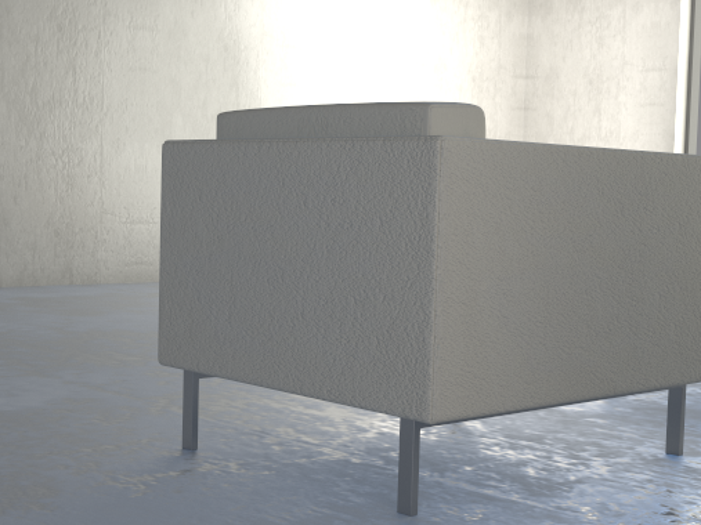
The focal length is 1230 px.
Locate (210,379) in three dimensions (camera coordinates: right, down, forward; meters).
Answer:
(-0.37, 0.31, 3.23)

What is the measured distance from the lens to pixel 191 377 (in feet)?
7.69

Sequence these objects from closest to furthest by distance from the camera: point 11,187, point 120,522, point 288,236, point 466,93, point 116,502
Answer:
1. point 120,522
2. point 116,502
3. point 288,236
4. point 11,187
5. point 466,93

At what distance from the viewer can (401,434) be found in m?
1.93

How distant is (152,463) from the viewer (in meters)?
2.23

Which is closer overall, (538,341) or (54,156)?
(538,341)

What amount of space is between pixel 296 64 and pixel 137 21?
1.07 m

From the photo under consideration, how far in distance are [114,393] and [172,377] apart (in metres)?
0.28

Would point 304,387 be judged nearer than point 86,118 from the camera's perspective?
Yes

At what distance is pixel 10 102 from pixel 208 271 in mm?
3871

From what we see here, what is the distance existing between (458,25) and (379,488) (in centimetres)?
610

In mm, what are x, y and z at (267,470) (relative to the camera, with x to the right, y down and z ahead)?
(-149, 374, 2203)

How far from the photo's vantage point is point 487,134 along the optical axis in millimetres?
8117

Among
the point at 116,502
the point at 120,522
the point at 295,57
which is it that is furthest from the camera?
the point at 295,57

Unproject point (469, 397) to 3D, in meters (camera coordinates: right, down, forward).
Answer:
(0.19, 0.21, 1.91)

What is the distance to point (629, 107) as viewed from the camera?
7.71m

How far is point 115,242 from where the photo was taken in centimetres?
625

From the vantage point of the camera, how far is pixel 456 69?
7.87 meters

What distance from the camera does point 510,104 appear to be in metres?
8.25

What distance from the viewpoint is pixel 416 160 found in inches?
73.5

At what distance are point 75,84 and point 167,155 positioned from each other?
153 inches

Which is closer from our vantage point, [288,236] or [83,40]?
[288,236]

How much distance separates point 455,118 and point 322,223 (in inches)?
10.9
